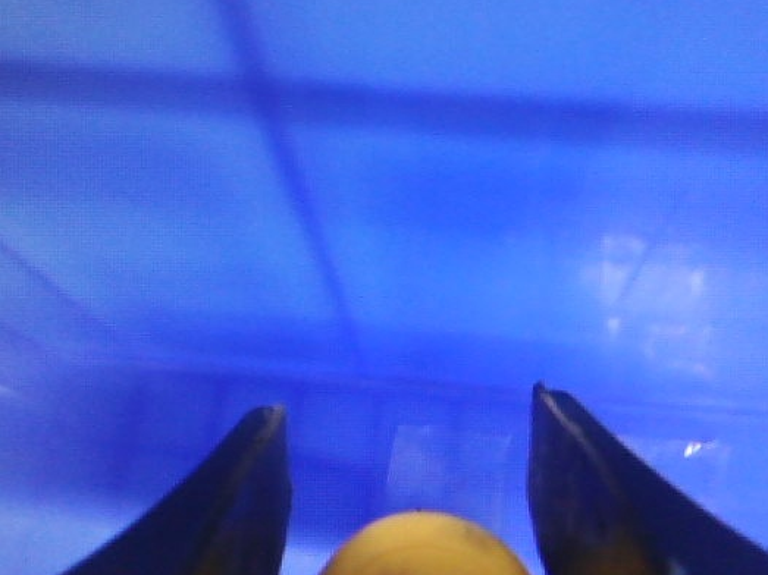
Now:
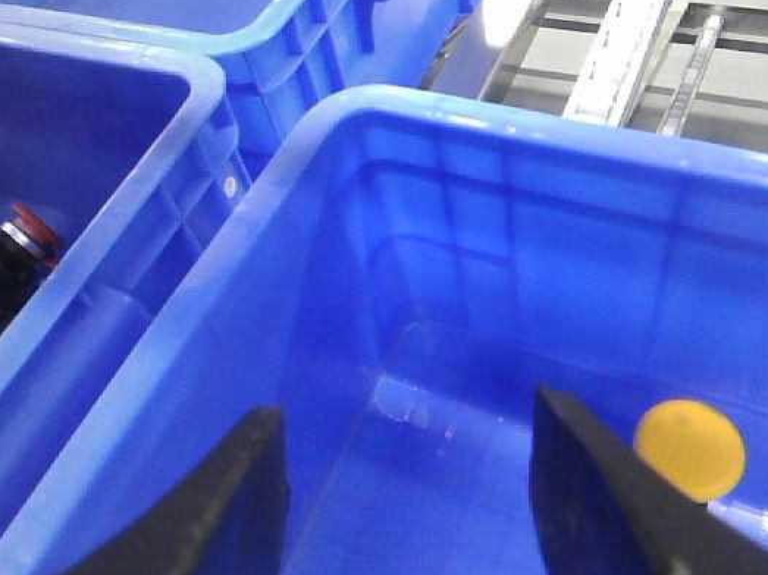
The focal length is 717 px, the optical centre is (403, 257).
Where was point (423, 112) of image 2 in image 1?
out of view
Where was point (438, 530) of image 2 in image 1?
out of view
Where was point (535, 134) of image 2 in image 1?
out of view
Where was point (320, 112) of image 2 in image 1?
out of view
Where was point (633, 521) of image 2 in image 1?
on the gripper
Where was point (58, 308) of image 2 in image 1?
out of view
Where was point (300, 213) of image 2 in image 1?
out of view
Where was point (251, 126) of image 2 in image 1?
out of view
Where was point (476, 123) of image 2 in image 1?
out of view
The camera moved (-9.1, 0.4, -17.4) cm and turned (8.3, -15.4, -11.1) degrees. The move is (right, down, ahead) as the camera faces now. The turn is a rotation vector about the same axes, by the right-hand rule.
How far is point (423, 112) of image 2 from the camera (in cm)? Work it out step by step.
Match in image 1: out of view, so can't triangulate
Estimated depth ≈ 26.9 cm
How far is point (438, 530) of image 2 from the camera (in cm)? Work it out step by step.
Match in image 1: out of view, so can't triangulate
Estimated depth ≈ 32.9 cm
